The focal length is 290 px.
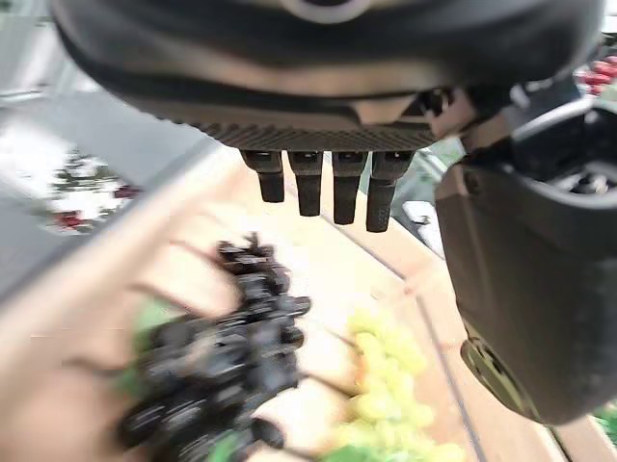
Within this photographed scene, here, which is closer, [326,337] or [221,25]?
[221,25]

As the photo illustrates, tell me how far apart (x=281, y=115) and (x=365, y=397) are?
265 mm

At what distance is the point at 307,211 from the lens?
142mm

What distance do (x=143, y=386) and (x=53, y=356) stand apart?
4.7cm

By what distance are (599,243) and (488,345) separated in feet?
0.192

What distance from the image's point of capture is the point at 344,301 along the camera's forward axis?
0.376 meters

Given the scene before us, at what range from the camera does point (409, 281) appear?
0.498m

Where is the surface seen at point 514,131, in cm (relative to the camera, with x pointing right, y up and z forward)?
(4.0, 2.3, 6.1)

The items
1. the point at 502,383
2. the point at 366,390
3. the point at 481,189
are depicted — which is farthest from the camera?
the point at 366,390

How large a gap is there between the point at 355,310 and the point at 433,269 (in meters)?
0.178

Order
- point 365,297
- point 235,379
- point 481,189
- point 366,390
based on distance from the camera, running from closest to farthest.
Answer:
1. point 481,189
2. point 235,379
3. point 366,390
4. point 365,297

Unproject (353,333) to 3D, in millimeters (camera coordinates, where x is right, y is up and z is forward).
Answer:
(35, -107, 338)

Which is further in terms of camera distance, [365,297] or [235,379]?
[365,297]

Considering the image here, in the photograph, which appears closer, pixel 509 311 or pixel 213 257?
pixel 509 311

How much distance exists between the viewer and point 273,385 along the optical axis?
16.4 cm

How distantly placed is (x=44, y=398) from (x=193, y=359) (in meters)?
0.073

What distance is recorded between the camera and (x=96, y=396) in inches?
6.26

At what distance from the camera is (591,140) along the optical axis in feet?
0.199

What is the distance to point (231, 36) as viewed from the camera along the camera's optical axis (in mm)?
50

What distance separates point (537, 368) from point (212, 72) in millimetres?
118

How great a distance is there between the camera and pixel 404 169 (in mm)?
101

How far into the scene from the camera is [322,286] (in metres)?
0.371

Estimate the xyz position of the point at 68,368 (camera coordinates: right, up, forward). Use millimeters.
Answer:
(-139, -70, 159)
